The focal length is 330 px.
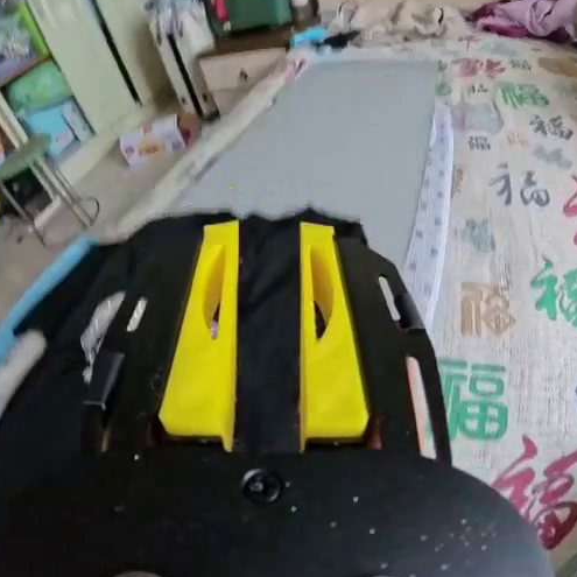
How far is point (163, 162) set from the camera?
168.1 cm

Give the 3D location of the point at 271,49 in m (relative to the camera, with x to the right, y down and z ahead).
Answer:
(-0.068, -1.102, 1.256)

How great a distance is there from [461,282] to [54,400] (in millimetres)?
581

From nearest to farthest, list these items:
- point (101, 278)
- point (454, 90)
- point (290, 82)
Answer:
point (101, 278), point (454, 90), point (290, 82)

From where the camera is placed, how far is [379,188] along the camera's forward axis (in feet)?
1.772

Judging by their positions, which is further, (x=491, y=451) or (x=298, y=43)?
(x=298, y=43)

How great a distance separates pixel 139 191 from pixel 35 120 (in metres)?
0.996

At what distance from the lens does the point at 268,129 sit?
747mm

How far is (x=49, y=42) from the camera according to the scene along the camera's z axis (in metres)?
1.307

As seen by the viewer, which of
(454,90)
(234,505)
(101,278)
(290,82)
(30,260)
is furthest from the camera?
(30,260)

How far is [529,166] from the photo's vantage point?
1.660ft

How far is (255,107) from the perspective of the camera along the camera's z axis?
858 mm

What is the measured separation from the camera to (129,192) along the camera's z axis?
1.593 meters

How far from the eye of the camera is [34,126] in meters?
1.528

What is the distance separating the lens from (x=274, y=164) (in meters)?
0.645

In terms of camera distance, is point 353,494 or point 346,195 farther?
point 346,195

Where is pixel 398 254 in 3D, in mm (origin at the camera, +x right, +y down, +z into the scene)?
(156, -45, 450)

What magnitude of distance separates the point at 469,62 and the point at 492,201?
745 millimetres

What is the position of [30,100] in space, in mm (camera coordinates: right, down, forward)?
(-1627, -1115, 1420)

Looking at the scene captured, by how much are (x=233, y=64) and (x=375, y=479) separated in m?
1.770

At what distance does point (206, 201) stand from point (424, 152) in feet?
1.468

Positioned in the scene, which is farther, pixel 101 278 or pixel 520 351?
pixel 101 278

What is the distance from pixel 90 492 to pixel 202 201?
2.049ft
